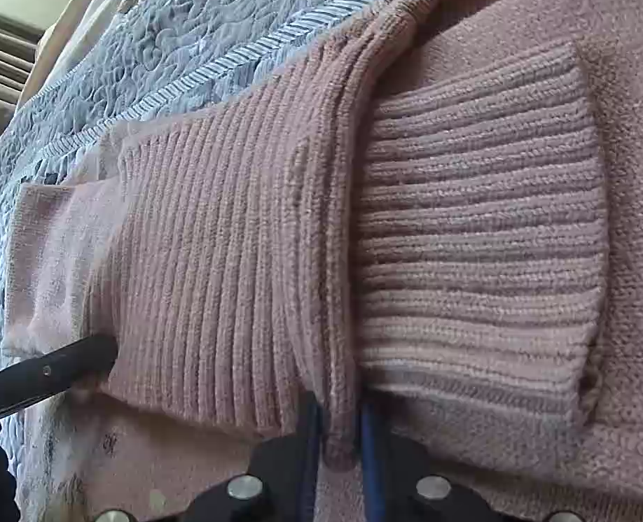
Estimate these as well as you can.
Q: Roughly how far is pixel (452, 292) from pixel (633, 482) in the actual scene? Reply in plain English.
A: As the crow flies, pixel (452, 292) to pixel (633, 482) is 6.0cm.
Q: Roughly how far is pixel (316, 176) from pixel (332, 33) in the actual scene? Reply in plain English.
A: As the crow flies, pixel (316, 176) to pixel (332, 33) is 8.2cm.
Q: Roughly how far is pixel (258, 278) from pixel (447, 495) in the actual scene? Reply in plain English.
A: As the crow flies, pixel (258, 278) to pixel (447, 495) is 8.4cm.
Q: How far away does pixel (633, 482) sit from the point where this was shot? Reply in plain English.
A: Pixel (633, 482) is at a depth of 6.0cm.
